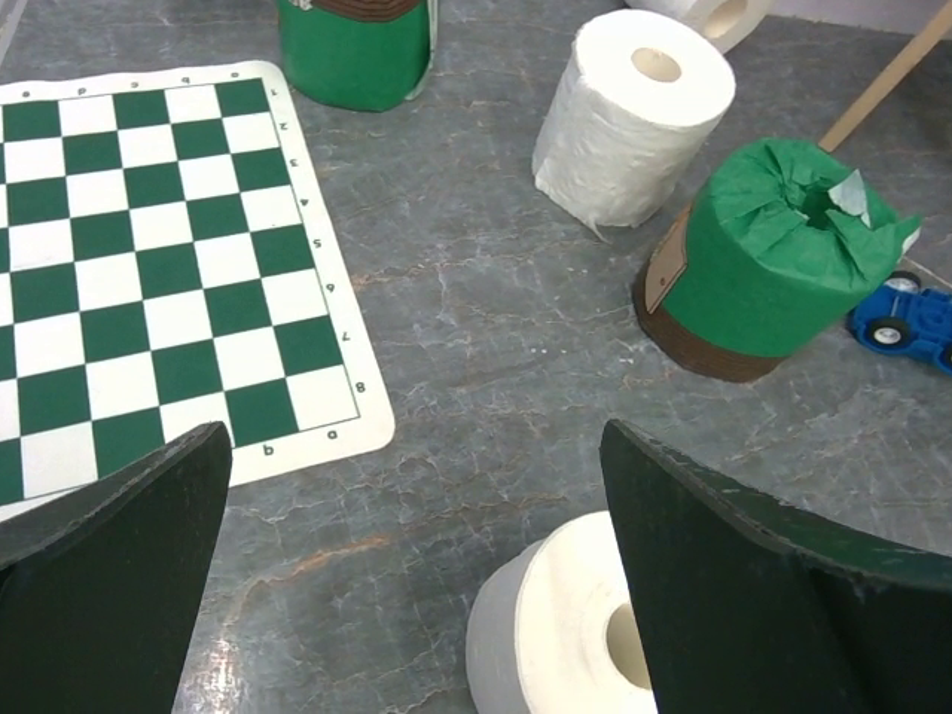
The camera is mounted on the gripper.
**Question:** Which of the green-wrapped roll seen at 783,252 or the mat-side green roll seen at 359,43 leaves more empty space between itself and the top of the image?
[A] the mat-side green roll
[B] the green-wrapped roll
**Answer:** B

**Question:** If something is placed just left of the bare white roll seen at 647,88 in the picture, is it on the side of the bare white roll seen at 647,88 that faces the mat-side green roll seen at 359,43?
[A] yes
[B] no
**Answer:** A

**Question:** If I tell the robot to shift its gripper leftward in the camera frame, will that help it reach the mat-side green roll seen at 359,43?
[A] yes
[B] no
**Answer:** A

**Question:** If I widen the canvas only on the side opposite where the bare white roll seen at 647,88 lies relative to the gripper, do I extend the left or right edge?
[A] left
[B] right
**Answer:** A

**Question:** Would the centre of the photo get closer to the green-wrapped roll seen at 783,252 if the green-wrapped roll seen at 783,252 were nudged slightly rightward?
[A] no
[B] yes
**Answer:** A

